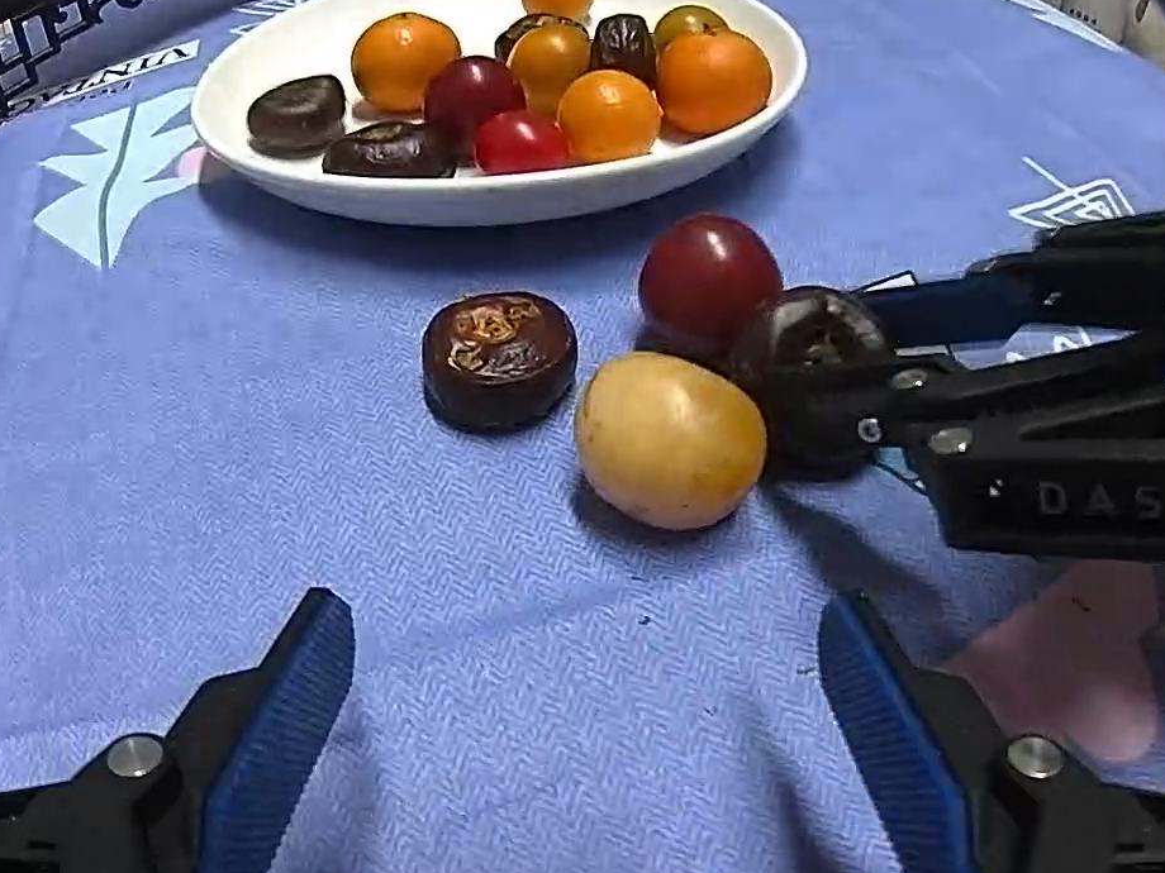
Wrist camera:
**if the fingers only open to 20mm, is the dark brown round fruit at (500, 356) too wide for them?
(1) No
(2) Yes**
(2) Yes

**Horizontally, relative to the red fruit at (704, 276), is the dark brown round fruit at (500, 356) left or right in the picture?
(1) right
(2) left**
(2) left

